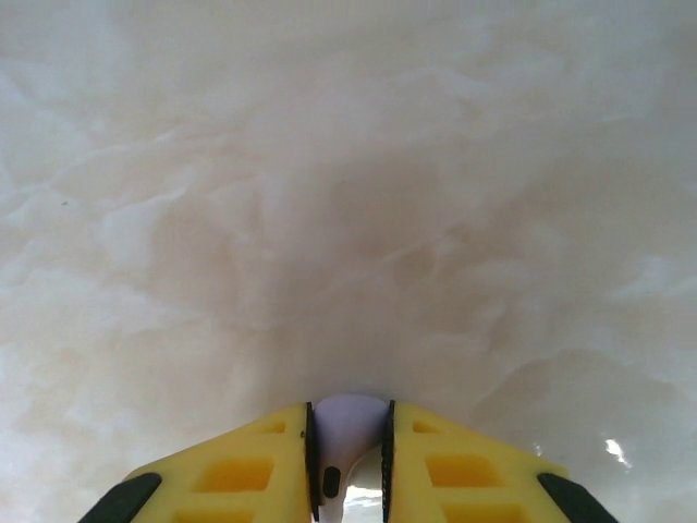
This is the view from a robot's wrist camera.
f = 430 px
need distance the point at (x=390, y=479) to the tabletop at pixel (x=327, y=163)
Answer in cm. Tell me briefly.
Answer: ~6.2 centimetres
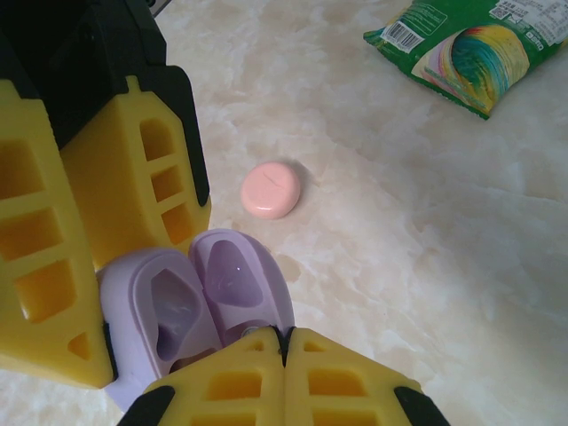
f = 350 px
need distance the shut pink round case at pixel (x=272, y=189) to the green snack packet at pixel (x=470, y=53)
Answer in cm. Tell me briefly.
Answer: ~18.4 centimetres
